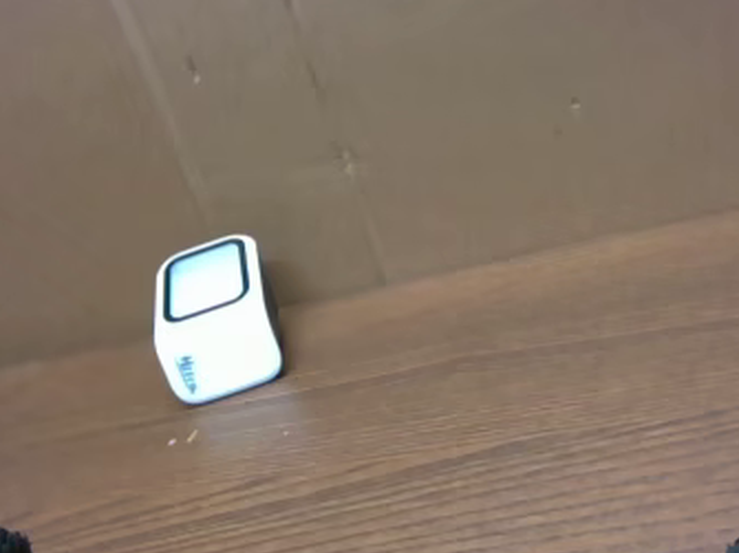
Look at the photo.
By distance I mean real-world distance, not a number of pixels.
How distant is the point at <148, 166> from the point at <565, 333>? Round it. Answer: ~0.40 m
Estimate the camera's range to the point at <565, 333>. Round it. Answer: ~0.49 m
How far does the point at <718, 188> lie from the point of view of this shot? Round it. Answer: ~0.57 m
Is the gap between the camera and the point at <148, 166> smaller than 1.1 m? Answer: yes
